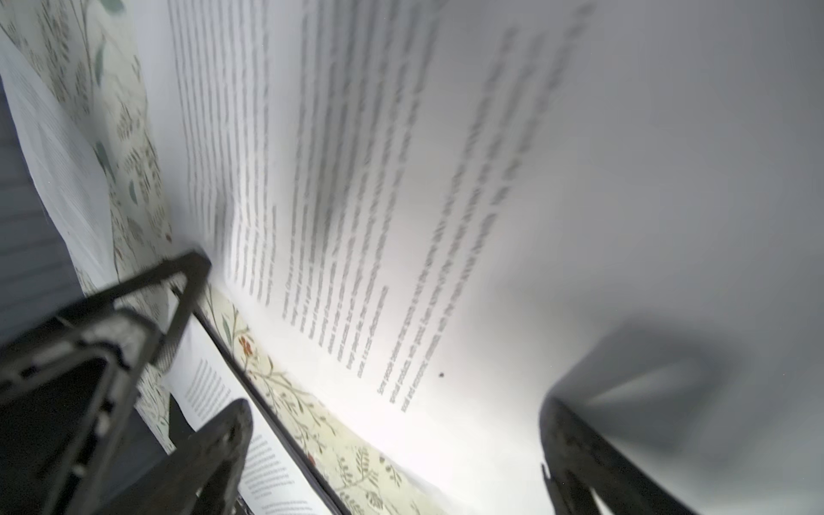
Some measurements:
Q: Based on this wrist cam shot, is the sheet at (64, 167) left of where the TCP is now?
(A) No
(B) Yes
A: (B) Yes
Q: Based on the wrist camera, what up or down move of the end effector aligns it with the sheet at (64, 167)?
(A) up 26 mm
(B) down 26 mm
A: (A) up 26 mm
Q: Work out how far the sheet at (64, 167) is from the camera's viewpoint.
(A) 300 mm
(B) 162 mm
A: (A) 300 mm
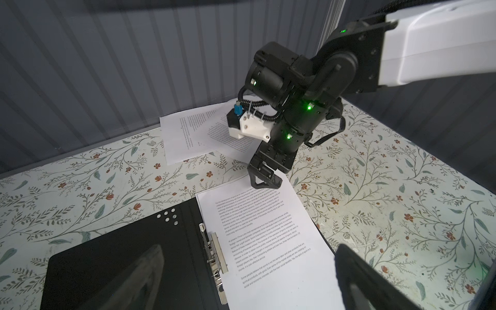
Q: Based on this wrist cam shot, is the metal spine clip left of where the TCP is now?
(A) No
(B) Yes
A: (B) Yes
Q: Based on the wrist camera, what up or down move of the end effector aligns it with the black cover at (86, 266)?
(A) up 223 mm
(B) down 223 mm
A: (B) down 223 mm
Q: Work out how far the metal spine clip is from the camera's viewpoint.
(A) 2258 mm
(B) 620 mm
(C) 325 mm
(D) 1183 mm
A: (C) 325 mm
